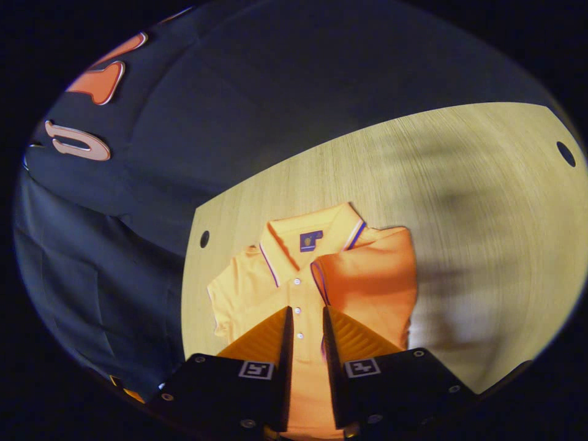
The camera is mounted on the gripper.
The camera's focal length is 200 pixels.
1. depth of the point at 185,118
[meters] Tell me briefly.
In camera coordinates, the point at 185,118 has a depth of 0.240 m.
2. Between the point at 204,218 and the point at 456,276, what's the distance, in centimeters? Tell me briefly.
The point at 456,276 lies at a distance from the point at 204,218 of about 59.1 cm.
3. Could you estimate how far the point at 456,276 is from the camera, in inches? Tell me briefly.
The distance between the lens and the point at 456,276 is 5.5 in.
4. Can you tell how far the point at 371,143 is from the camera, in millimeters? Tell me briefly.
From where the picture was taken, the point at 371,143 is about 267 mm away.
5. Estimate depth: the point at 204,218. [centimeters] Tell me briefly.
The depth of the point at 204,218 is 54.1 cm.
